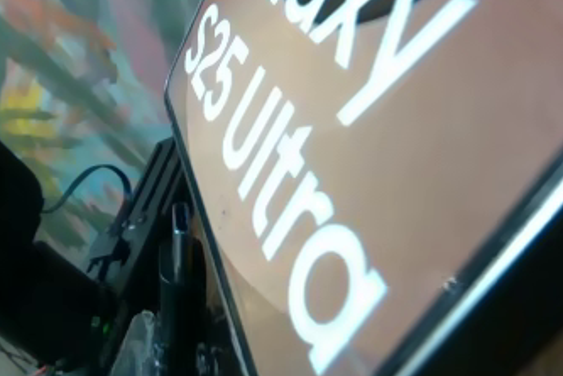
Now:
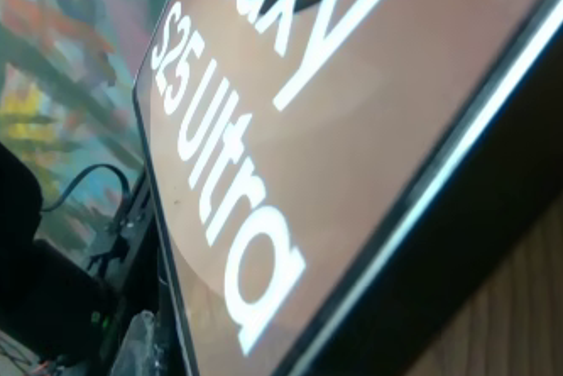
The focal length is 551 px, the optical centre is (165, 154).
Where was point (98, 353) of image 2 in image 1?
[98, 357]
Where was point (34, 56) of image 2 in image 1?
[35, 52]
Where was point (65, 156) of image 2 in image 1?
[65, 153]
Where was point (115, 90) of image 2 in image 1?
[117, 87]
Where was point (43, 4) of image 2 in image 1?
out of view
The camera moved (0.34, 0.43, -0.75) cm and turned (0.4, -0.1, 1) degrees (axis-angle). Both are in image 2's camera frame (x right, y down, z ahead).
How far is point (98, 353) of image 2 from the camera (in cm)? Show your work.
Same point in image 1: (98, 357)
Lens distortion: small
With the camera's turn undone = (98, 357) rotated by (-0.4, 0.1, -1) degrees = (102, 362)
Shift in y = 362 - 353 = 9 px, too small to triangulate
Estimated depth ≈ 35.3 cm
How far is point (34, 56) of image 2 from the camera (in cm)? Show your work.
Same point in image 1: (35, 52)
Lens distortion: small
With the camera's turn undone = (35, 52) rotated by (-0.4, 0.1, -1) degrees = (34, 58)
Shift in y = 58 - 56 = 2 px, too small to triangulate
Estimated depth ≈ 109.5 cm
